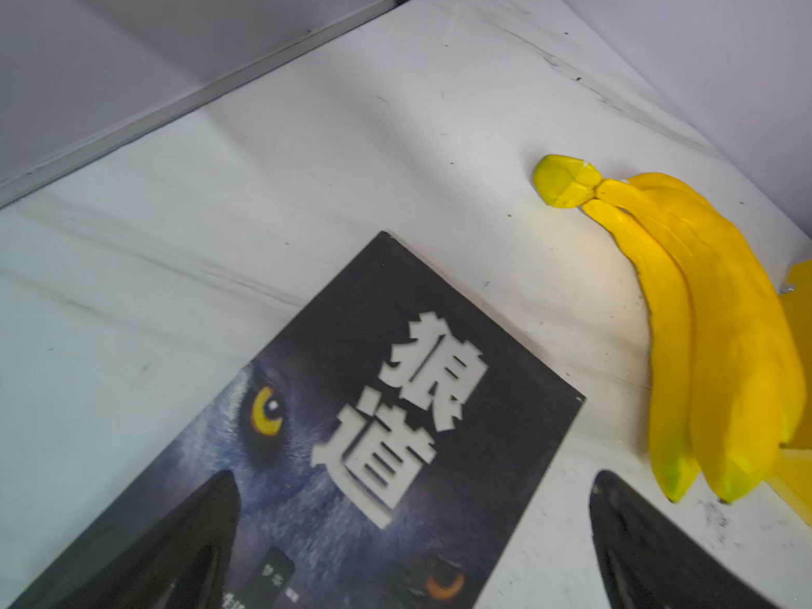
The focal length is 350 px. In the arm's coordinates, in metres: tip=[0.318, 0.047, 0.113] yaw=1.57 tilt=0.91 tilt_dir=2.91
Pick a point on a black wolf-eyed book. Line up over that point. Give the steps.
Black wolf-eyed book: pixel (360, 417)
Where the gripper would land: (373, 475)
Gap right in the image ≈ -0.007 m
Gap up in the image ≈ 0.025 m
Image right, in the arm's axes = (cos(yaw), sin(yaw)) = (cos(1.57), sin(1.57)) = (0.001, 1.000)
Image up, in the arm's axes = (-sin(yaw), cos(yaw)) = (-1.000, 0.001)
Move = gap right * image right + gap up * image up = -0.007 * (0.001, 1.000) + 0.025 * (-1.000, 0.001) = (-0.025, -0.007) m
Goal = tip + move = (0.318, 0.047) + (-0.025, -0.007) = (0.293, 0.040) m
Length of the move = sqrt((-0.025)^2 + (-0.007)^2) = 0.026 m
Lined up to begin with (within 0.02 m)? 0.026 >= 0.02, so no
